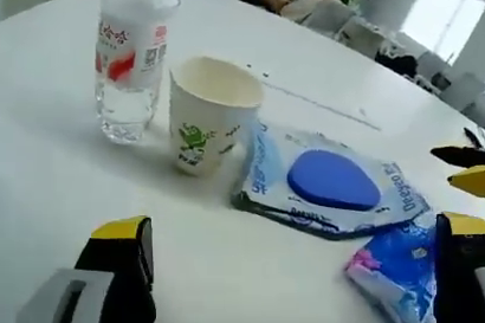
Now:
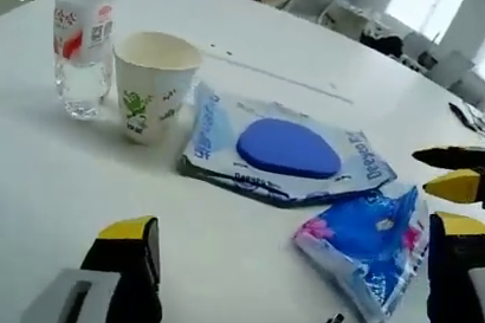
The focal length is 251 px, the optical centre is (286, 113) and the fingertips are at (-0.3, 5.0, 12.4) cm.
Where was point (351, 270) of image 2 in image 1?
[399, 297]
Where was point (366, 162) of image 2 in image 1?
[402, 194]
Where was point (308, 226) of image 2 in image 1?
[358, 258]
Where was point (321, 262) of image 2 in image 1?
[370, 290]
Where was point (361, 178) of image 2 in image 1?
[398, 209]
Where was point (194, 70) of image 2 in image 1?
[258, 107]
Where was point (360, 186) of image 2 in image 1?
[398, 217]
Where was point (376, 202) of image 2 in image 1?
[410, 232]
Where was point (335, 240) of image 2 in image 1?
[383, 270]
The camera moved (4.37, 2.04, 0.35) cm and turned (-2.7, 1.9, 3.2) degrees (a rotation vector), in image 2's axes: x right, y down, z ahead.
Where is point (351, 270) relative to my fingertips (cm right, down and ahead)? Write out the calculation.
Match in image 1: (399, 297)
Lens distortion: too large to triangulate
Depth ≈ 14.3 cm
Right of the camera ≈ 4.5 cm
Down from the camera ≈ 10.7 cm
From the fingertips = (right, down, depth) - fingertips = (4.5, 10.7, 14.3) - (-0.3, 5.0, 12.4) = (4.8, 5.7, 1.9) cm
Between the fingers? no
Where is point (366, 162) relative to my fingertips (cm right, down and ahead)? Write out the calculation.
Match in image 1: (402, 194)
Lens distortion: too large to triangulate
Depth ≈ 27.4 cm
Right of the camera ≈ 9.2 cm
Down from the camera ≈ 5.6 cm
From the fingertips = (right, down, depth) - fingertips = (9.2, 5.6, 27.4) - (-0.3, 5.0, 12.4) = (9.5, 0.6, 15.0) cm
Between the fingers? no
